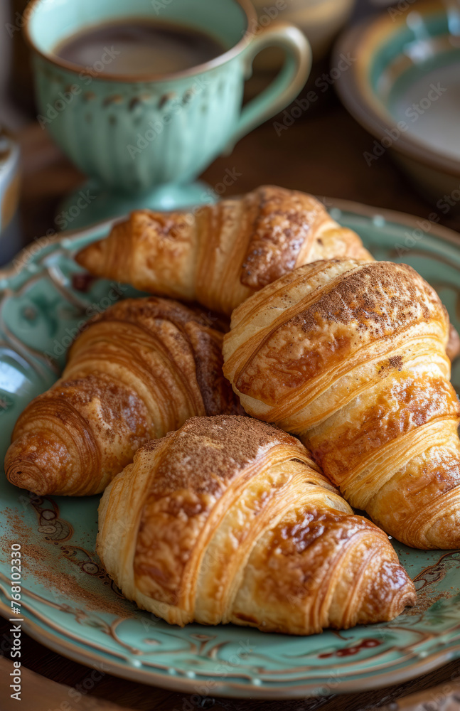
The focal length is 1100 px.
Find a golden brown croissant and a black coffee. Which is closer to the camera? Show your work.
Golden brown croissant: at (244, 535), depth ≈ 34.0 cm
Black coffee: at (139, 48), depth ≈ 50.6 cm
Compare the depths: 34.0 < 50.6
Answer: golden brown croissant
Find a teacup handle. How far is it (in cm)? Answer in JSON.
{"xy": [281, 82], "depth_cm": 51.4}
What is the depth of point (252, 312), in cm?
38.0
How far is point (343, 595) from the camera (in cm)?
33.9
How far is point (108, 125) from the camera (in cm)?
47.6
